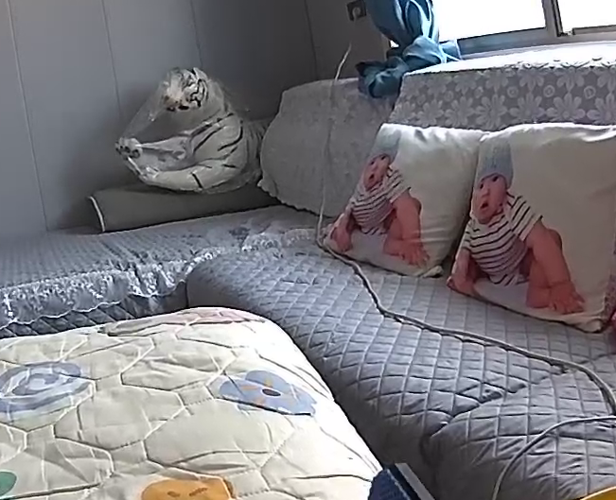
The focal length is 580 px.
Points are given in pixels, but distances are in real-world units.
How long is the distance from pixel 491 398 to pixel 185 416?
1.469 ft

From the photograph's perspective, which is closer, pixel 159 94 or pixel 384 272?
pixel 384 272

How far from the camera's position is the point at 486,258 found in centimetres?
113.6

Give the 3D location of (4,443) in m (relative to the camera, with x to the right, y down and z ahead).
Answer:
(-0.245, 0.161, 0.412)

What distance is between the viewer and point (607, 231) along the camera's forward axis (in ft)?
3.193

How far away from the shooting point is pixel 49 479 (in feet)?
1.194

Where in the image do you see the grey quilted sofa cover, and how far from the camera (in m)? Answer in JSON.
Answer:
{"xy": [422, 351], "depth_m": 0.880}

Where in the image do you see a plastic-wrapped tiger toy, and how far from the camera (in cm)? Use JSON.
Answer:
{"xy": [195, 133], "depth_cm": 229.5}

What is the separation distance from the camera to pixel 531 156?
1.104 meters

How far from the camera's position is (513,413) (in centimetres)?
66.8

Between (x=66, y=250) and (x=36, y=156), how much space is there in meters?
0.643

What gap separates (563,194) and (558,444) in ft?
1.860

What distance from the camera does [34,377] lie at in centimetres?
53.6

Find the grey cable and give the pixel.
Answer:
(469, 341)

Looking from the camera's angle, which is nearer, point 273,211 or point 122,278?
point 122,278

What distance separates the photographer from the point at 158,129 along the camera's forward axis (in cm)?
221.7

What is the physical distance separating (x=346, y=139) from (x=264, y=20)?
102.2 centimetres

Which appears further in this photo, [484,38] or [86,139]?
[86,139]

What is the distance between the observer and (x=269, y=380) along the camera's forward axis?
19.81 inches

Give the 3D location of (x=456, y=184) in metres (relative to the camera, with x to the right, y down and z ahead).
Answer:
(0.354, -0.153, 1.333)
